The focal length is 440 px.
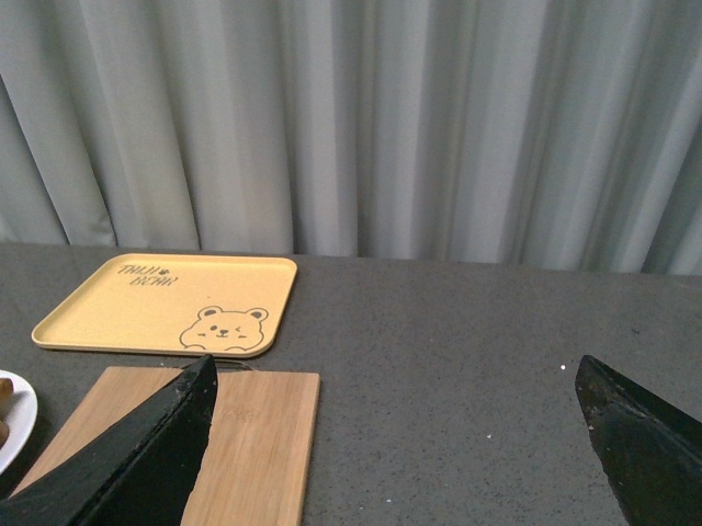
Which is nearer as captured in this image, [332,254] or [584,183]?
[584,183]

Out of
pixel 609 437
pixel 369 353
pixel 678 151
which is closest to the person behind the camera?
pixel 609 437

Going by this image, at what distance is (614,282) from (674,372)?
19.6cm

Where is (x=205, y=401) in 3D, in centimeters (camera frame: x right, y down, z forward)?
(-3.1, 2.9, 9.3)

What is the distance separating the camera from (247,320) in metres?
0.580

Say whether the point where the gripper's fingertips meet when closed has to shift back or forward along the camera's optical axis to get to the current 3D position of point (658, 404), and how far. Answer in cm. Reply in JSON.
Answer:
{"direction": "back", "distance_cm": 2.0}

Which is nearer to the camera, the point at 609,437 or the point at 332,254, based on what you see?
the point at 609,437

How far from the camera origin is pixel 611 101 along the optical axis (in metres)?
0.583

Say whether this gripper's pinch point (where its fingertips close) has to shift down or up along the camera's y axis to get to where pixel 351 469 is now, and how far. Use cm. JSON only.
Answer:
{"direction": "down", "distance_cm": 15.9}

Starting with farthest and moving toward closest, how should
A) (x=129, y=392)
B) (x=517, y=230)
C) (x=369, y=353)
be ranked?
(x=517, y=230) > (x=369, y=353) > (x=129, y=392)

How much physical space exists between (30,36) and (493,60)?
2.060 ft

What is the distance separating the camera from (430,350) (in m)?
0.530

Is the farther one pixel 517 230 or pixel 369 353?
pixel 517 230

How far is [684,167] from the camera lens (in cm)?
63.5

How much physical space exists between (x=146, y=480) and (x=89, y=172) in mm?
778

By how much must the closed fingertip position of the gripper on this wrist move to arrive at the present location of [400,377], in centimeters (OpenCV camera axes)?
(4.7, 10.0, 39.0)

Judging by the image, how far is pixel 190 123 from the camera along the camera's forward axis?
659 mm

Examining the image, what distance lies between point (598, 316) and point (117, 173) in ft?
2.466

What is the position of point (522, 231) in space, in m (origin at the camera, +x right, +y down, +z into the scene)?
(0.286, -0.061, 0.729)

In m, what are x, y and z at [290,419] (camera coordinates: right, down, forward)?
(-0.059, 0.146, 0.422)

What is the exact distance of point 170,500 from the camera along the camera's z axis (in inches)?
3.15

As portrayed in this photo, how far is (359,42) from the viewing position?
0.603 m

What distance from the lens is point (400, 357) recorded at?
0.519 meters

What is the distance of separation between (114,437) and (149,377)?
452mm

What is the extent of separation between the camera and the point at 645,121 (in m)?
0.618

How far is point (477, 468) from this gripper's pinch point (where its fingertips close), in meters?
0.348

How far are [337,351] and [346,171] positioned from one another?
0.957 ft
